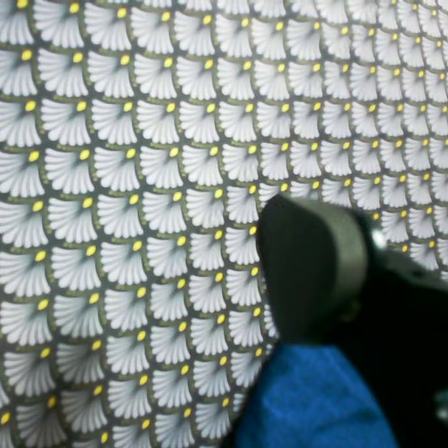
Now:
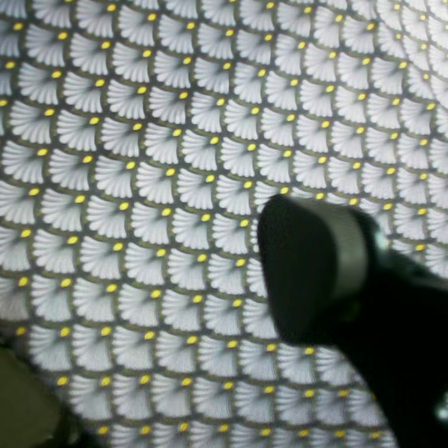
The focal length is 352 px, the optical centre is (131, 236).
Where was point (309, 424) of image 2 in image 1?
[149, 324]
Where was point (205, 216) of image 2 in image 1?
out of view
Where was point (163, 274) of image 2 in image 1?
out of view
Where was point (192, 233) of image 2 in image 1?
out of view
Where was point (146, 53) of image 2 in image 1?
out of view
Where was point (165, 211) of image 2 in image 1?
out of view
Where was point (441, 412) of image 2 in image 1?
on the gripper
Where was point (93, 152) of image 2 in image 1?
out of view
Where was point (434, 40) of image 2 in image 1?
out of view
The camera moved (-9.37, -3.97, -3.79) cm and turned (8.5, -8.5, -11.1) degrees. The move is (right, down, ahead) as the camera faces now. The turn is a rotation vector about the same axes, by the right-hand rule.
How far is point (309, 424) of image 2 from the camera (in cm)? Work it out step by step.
Same point in image 1: (149, 324)
Lens distortion: small
Corrected for the turn = (149, 324) rotated by (-8.5, 8.5, 11.1) degrees = (180, 391)
Disparity in x = 180 − 309 = -129 px
Pixels from centre = 180 − 131 = 49 px
Depth = (focal length × move right − pixels from centre × move ahead) ÷ disparity = (352 × (-9.37) − 49 × (-3.79)) ÷ (-129) = (-3298.24 − (-185.71)) ÷ (-129) = -3112.53 ÷ (-129) = 24.1 cm
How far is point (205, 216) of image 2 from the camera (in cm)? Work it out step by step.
Same point in image 1: out of view, so can't triangulate
Depth by eye ≈ 24.2 cm
